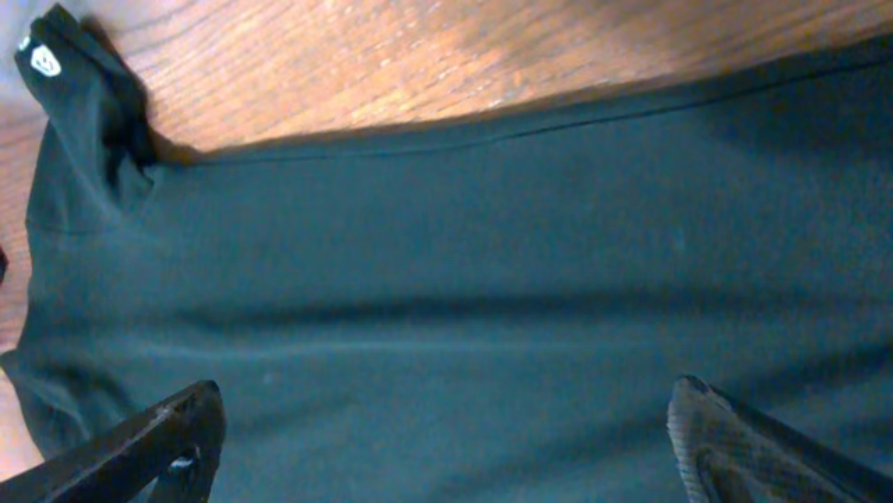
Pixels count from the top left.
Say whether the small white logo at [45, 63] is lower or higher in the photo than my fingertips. higher
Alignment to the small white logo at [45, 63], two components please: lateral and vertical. 0.249 meters left, 0.060 meters up
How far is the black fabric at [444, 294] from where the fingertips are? 0.122 meters
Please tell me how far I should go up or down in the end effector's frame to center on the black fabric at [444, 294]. 0.038 meters down
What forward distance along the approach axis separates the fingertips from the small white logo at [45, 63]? 0.229 meters
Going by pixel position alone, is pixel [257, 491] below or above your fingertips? below
